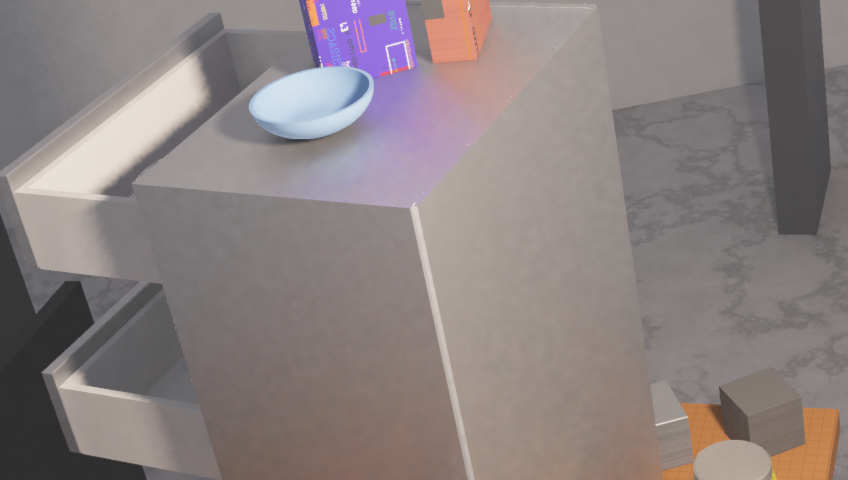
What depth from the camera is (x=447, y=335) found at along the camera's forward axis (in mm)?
1167

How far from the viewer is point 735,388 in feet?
5.278

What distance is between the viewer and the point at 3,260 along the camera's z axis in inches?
110.83

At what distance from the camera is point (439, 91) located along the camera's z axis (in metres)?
1.266

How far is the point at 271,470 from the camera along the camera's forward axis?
4.346 ft

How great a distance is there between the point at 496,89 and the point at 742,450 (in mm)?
432

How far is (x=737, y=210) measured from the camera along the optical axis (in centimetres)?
348.3

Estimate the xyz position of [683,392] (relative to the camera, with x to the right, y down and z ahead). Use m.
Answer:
(0.469, 0.276, 2.963)

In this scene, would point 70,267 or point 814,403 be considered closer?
point 70,267

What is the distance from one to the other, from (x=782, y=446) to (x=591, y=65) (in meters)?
0.474

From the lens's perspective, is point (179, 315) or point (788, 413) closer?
point (179, 315)

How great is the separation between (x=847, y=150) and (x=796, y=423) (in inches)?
84.25

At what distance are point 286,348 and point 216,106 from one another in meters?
0.365

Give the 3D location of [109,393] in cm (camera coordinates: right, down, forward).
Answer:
(-26.8, 13.1, 139.7)

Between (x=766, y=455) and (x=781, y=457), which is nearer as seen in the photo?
(x=766, y=455)

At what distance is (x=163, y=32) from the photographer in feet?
12.553

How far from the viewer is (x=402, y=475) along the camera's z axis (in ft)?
4.119
